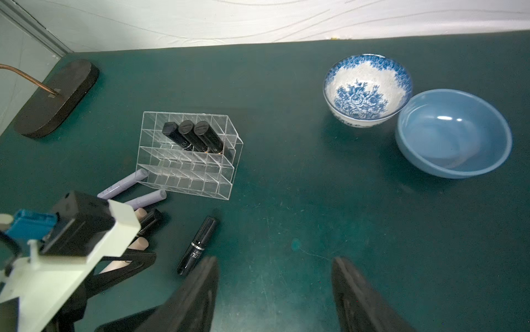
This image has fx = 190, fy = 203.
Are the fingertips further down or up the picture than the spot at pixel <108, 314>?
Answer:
up
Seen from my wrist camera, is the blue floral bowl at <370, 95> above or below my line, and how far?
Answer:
up by 4.3 cm
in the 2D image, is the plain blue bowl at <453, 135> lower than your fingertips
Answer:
no
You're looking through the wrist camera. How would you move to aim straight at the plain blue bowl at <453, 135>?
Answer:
right by 26.1 cm, up by 0.0 cm
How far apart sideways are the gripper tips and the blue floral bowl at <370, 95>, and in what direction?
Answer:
right by 16.1 cm
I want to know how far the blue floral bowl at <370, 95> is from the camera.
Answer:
30.7 cm
